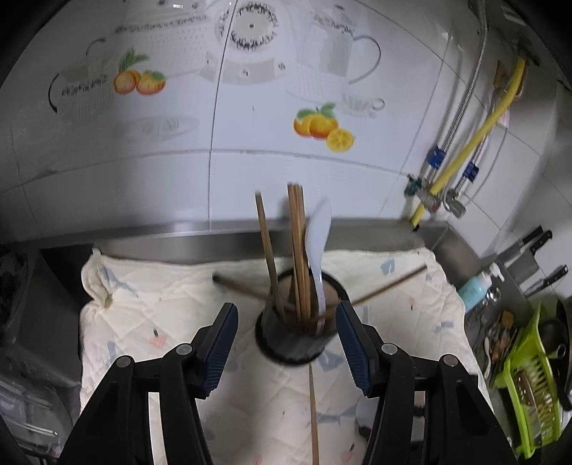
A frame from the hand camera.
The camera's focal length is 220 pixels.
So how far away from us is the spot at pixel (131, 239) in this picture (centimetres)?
~25.6 cm.

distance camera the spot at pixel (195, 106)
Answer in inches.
~7.6 in.

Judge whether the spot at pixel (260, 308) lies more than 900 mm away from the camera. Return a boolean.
False

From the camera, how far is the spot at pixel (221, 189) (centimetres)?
~28.6 cm.

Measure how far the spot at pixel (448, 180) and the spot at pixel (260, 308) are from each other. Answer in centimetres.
~47.3 cm.

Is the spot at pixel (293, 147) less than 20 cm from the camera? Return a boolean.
False

